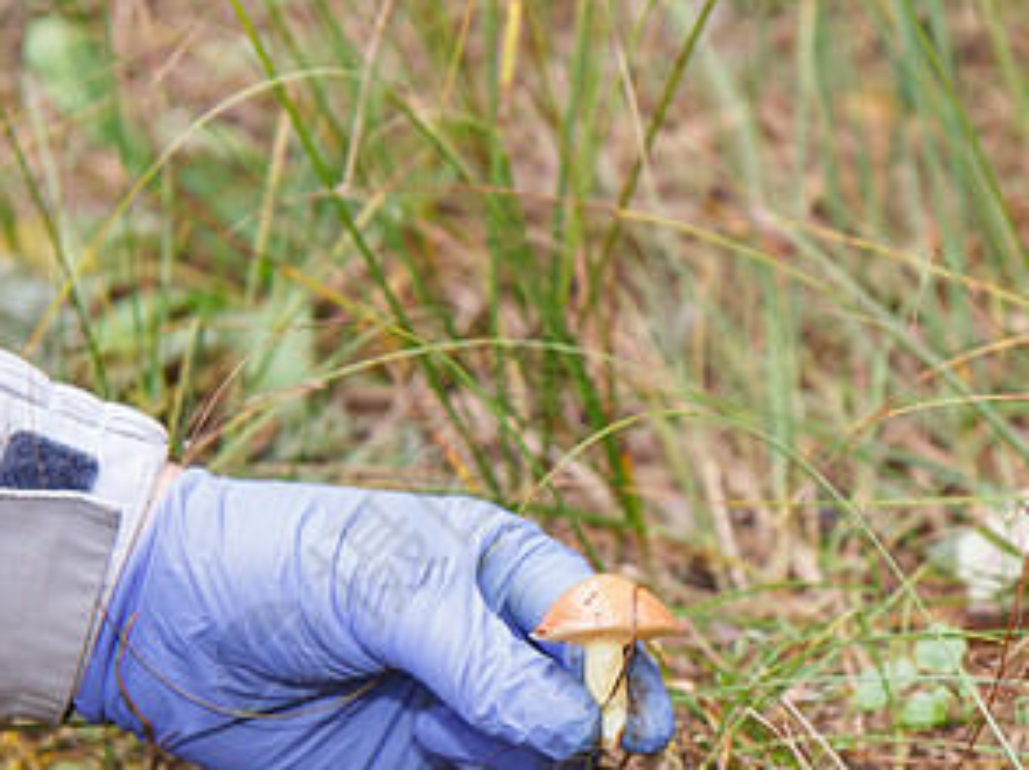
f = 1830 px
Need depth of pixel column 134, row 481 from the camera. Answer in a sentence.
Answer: Pixel column 134, row 481 sits about 0.522 metres away.
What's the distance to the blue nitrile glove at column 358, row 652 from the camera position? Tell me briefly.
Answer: Roughly 0.503 metres.
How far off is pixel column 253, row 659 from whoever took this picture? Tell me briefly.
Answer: Depth: 0.515 metres.
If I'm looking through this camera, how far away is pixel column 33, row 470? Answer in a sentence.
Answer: Its depth is about 0.504 metres.
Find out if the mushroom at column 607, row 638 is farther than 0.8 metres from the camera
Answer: no
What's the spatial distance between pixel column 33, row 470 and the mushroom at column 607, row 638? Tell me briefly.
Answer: Straight line: 0.165 metres.
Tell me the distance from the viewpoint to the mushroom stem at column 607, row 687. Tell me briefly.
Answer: 0.476 metres, roughly.
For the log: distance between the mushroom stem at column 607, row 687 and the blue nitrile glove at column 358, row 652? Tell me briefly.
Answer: About 0.071 metres apart.
